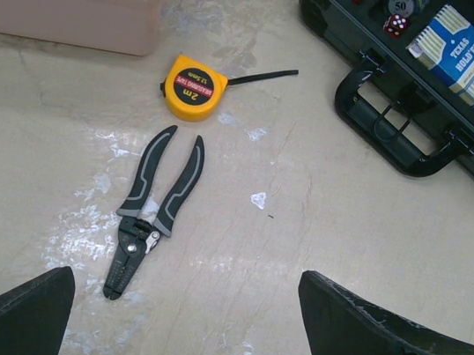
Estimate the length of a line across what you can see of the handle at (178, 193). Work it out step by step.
Physical span ≈ 9.7 cm
Edge pixels: (160, 231), (203, 143)
Span in pixels = √((203 - 160)² + (231 - 143)²) = 98 px
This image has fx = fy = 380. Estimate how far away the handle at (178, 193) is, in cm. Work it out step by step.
Depth = focal length · physical span / span in pixels = 380 · 9.7 / 98 = 37.6 cm
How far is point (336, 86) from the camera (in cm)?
42.1
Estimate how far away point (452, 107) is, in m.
0.374
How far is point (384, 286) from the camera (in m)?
0.391
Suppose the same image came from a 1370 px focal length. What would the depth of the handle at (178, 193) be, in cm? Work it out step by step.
Depth = focal length · physical span / span in pixels = 1370 · 9.7 / 98 = 135.6 cm
